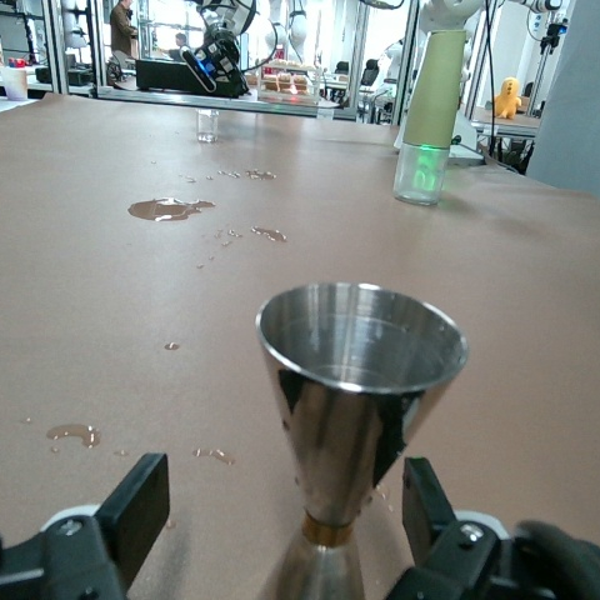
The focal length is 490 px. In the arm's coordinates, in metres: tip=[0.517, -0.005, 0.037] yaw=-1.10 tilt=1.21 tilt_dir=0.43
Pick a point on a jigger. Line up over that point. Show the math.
Jigger: pixel (363, 356)
Spot straight below the gripper: (279, 562)
Gap right in the image ≈ 0.018 m
Gap up in the image ≈ -0.011 m, ignoring height (the point only appears above the landing spot because of the viewpoint)
Image right, in the arm's axes = (cos(yaw), sin(yaw)) = (cos(-1.10), sin(-1.10)) = (0.454, -0.891)
Image up, in the arm's axes = (-sin(yaw), cos(yaw)) = (0.891, 0.454)
Move = gap right × image right + gap up × image up = 0.018 × (0.454, -0.891) + (-0.011) × (0.891, 0.454) = (-0.002, -0.021) m
New position = tip + move = (0.517, -0.005) + (-0.002, -0.021) = (0.515, -0.026) m
Length of the move = √((-0.002)² + (-0.021)²) = 0.021 m
Lined up before moving (within 0.02 m)? 0.021 ≥ 0.02, so no
